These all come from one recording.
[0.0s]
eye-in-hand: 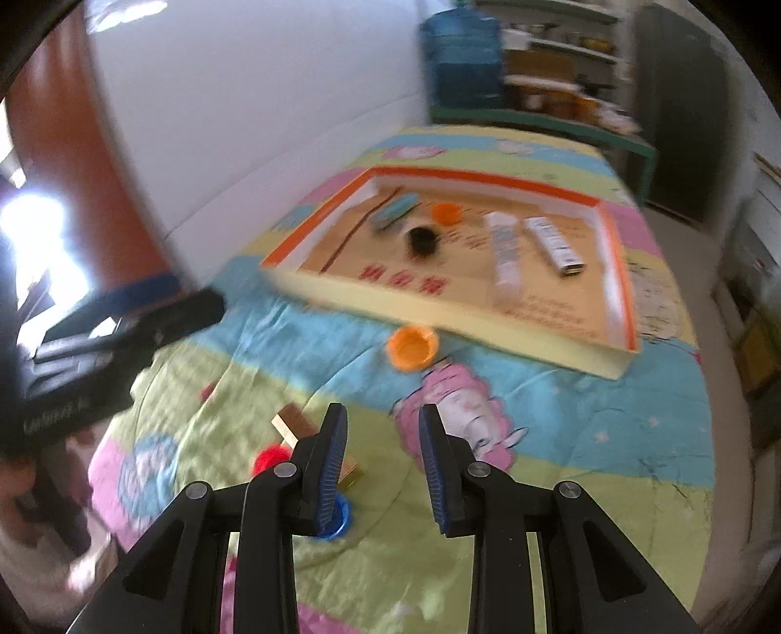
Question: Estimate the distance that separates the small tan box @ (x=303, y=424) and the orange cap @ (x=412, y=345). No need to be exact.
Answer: ~89 millimeters

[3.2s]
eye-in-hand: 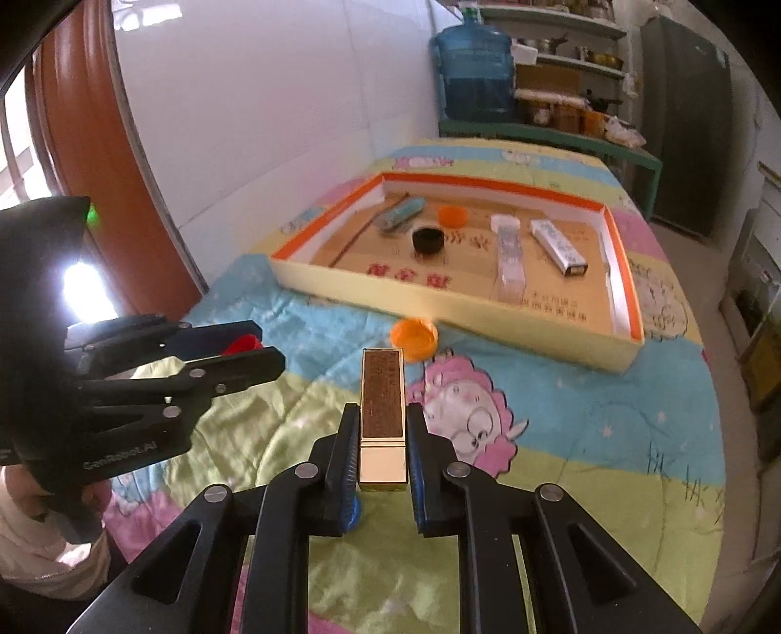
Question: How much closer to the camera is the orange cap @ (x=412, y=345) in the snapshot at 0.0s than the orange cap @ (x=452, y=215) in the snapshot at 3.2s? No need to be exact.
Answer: 88 millimeters

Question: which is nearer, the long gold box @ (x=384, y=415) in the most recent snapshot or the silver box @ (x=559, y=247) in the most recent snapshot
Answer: the long gold box

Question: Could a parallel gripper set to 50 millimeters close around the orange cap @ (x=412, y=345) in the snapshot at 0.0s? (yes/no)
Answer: yes

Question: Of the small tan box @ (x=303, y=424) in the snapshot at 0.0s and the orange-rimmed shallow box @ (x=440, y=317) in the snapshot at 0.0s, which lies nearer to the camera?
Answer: the small tan box

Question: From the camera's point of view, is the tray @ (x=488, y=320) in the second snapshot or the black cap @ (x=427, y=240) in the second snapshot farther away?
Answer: the black cap

